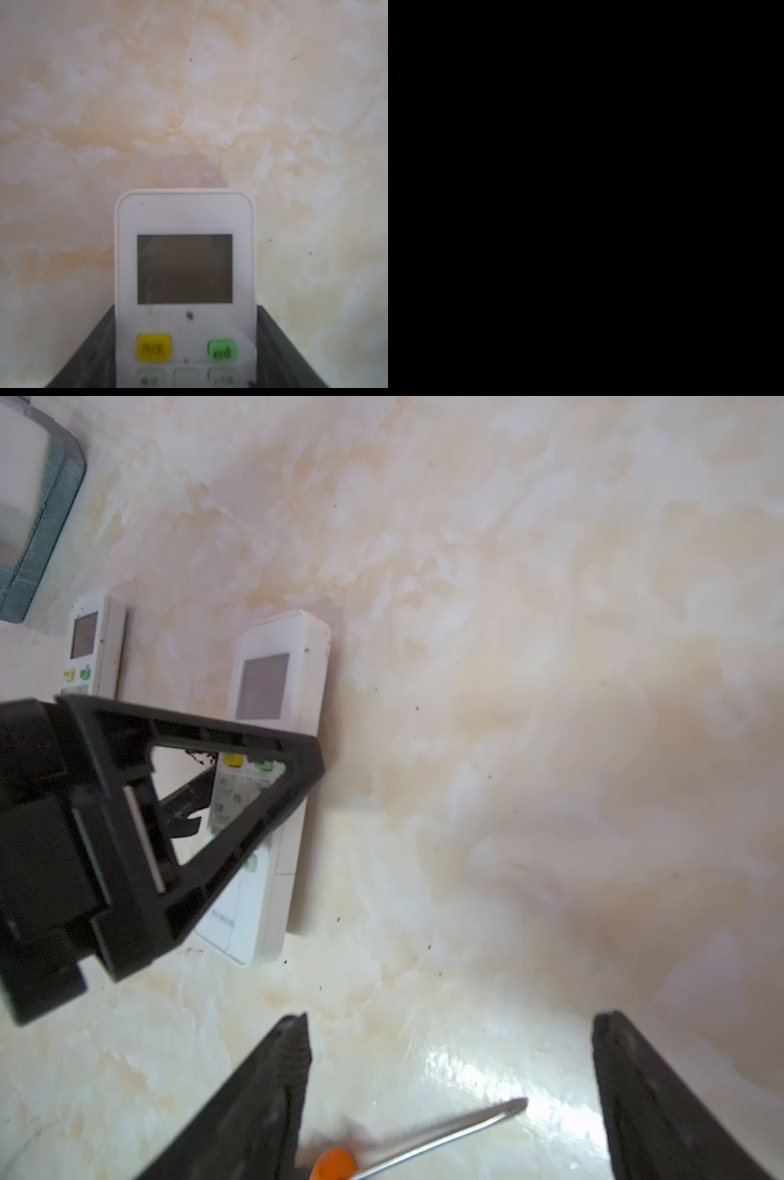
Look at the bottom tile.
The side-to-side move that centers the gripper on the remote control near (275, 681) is 0.066 meters to the left.
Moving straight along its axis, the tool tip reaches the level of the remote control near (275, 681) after 0.114 meters.
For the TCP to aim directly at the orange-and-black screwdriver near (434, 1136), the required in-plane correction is 0.002 meters to the left and 0.072 meters down.
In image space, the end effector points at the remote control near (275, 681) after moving up.
